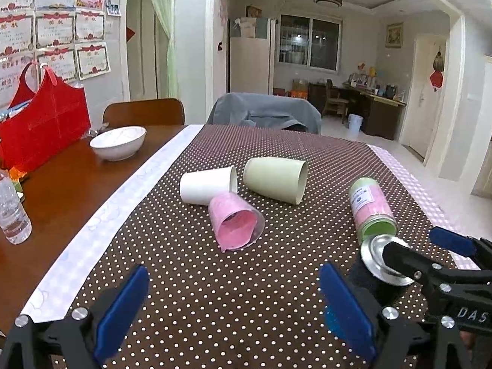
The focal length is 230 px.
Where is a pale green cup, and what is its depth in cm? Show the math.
Pixel: (278, 178)
Edges: (270, 198), (278, 157)
Span in pixels = sqrt((278 - 270)^2 + (198 - 157)^2) = 42 px
Physical span: about 7.3 cm
Distance from the camera = focal length * physical span / span in pixels = 230 * 7.3 / 42 = 40.0 cm
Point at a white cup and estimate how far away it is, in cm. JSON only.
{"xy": [199, 187], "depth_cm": 37.1}
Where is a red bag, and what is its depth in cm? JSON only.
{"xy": [55, 119], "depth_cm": 60.6}
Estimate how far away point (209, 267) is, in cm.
29.4
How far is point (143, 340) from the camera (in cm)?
20.2
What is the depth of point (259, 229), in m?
0.321
